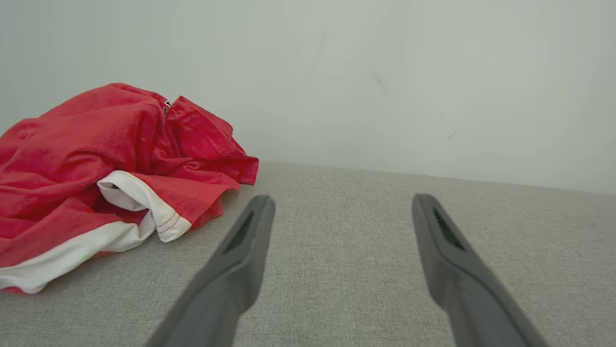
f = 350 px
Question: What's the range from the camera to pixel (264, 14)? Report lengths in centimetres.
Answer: ~54.8 centimetres

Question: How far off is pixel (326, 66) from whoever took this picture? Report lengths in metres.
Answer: ~0.582 metres

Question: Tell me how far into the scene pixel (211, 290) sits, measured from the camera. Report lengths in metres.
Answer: ~0.073 metres

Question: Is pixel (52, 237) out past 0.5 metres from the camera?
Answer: No

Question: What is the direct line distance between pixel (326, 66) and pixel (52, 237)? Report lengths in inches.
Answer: ~18.3 inches

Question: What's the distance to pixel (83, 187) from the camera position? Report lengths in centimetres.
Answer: ~24.2 centimetres

